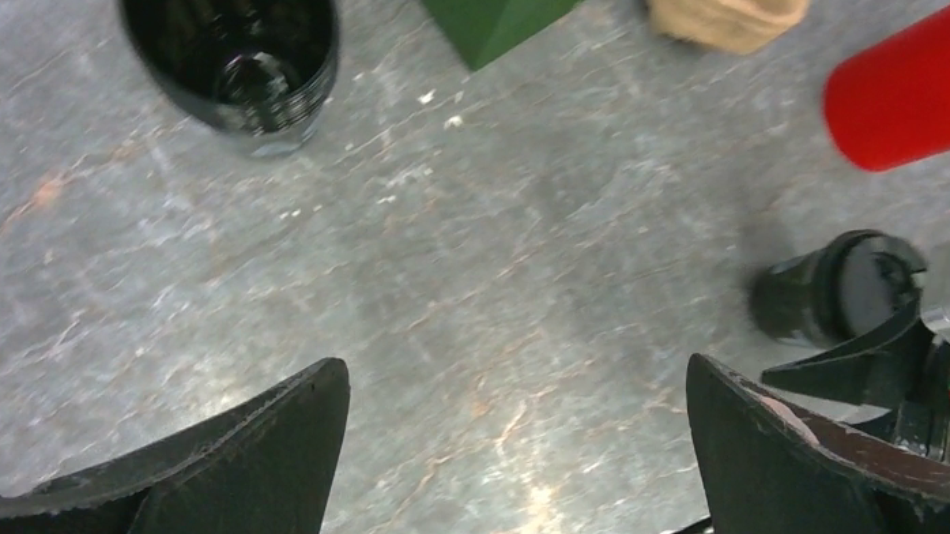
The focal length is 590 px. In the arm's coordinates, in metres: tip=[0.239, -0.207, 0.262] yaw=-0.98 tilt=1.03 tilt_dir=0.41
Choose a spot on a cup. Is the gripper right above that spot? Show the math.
Cup: at (234, 30)
Where the gripper would land: (406, 371)
Gap right in the image ≈ -0.101 m
Gap up in the image ≈ 0.180 m
Image right, in the arm's axes = (cos(yaw), sin(yaw)) = (cos(-0.98), sin(-0.98)) = (0.557, -0.830)
Image up, in the arm's axes = (-sin(yaw), cos(yaw)) = (0.830, 0.557)
Move = gap right × image right + gap up × image up = -0.101 × (0.557, -0.830) + 0.180 × (0.830, 0.557) = (0.093, 0.184) m
New position = tip + move = (0.239, -0.207) + (0.093, 0.184) = (0.332, -0.023) m
Length of the move = √(0.093² + 0.184²) = 0.206 m
Lined up (within 0.02 m)? 0.206 ≥ 0.02, so no
